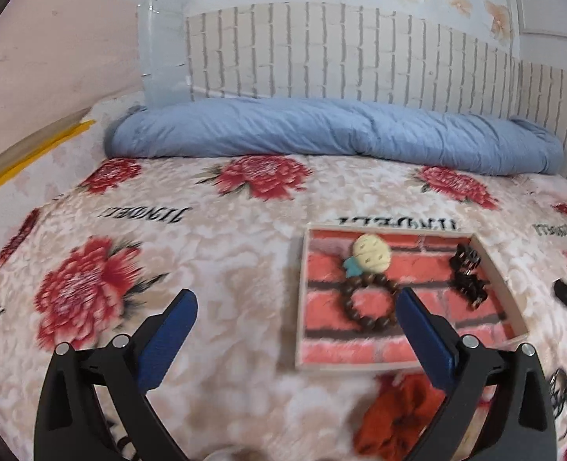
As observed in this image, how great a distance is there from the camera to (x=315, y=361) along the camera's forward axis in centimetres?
23.8

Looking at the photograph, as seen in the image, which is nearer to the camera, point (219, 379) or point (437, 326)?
point (437, 326)

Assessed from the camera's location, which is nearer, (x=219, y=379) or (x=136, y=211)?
(x=219, y=379)

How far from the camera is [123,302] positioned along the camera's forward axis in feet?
0.949

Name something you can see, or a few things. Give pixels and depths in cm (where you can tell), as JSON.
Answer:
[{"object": "brown bead bracelet", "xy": [369, 302]}, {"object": "rolled blue quilt", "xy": [334, 130], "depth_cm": 67.6}, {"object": "shallow white tray", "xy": [300, 287], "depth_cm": 28.9}, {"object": "orange-red scrunchie", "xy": [396, 420]}, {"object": "cream round plush clip", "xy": [371, 252], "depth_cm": 32.3}]

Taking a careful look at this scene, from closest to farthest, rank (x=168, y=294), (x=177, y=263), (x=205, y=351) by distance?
(x=205, y=351) < (x=168, y=294) < (x=177, y=263)

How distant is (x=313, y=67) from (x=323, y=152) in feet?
1.714

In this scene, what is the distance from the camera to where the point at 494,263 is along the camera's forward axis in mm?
288

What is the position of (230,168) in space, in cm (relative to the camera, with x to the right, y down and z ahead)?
(-15.5, -17.7, 67.0)

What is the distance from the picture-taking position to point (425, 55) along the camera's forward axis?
771 millimetres

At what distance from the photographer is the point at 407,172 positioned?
636 mm

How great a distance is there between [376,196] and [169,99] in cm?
109.9

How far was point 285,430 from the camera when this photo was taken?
177 millimetres

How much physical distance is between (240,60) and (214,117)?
0.444 m

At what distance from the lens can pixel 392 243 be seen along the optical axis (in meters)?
0.388

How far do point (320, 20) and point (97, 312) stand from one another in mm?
1231

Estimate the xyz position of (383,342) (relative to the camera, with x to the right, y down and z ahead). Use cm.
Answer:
(11.6, 13.4, 24.8)

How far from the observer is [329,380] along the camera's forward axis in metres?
0.219
